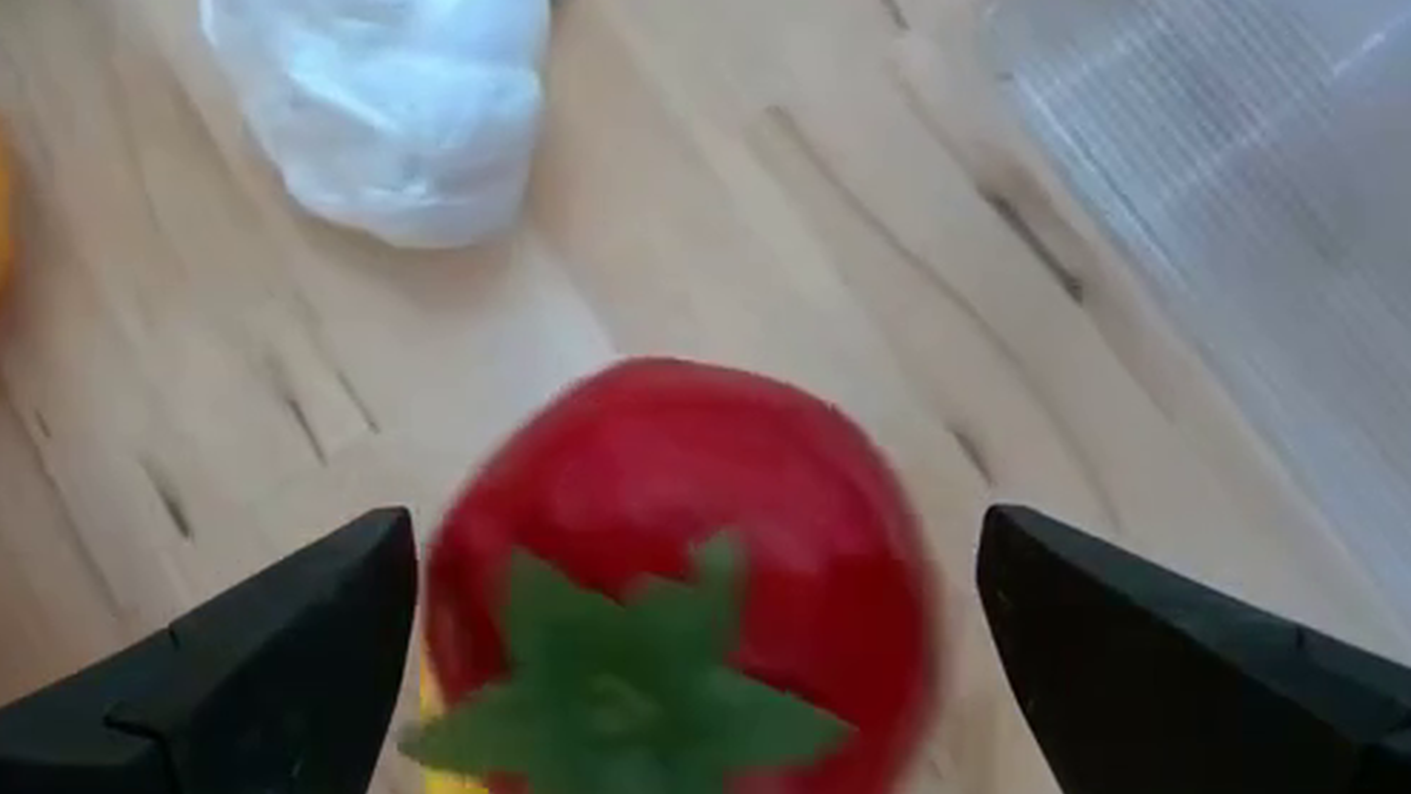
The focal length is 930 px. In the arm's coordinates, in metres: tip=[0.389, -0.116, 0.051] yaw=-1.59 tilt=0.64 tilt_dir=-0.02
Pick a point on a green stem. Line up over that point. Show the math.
Green stem: pixel (672, 621)
Where the gripper would land: (702, 551)
Gap right in the picture ≈ -0.004 m
Gap up in the picture ≈ -0.008 m
Picture right, in the arm's axes = (cos(yaw), sin(yaw)) = (cos(-1.59), sin(-1.59)) = (-0.019, -1.000)
Picture up, in the arm's axes = (-sin(yaw), cos(yaw)) = (1.000, -0.019)
Move = gap right × picture right + gap up × picture up = -0.004 × (-0.019, -1.000) + (-0.008) × (1.000, -0.019) = (-0.008, 0.004) m
New position = tip + move = (0.389, -0.116) + (-0.008, 0.004) = (0.381, -0.112) m
Distance to move = √((-0.008)² + 0.004²) = 0.009 m
Lined up to begin with (within 0.02 m)? 0.009 < 0.02, so yes
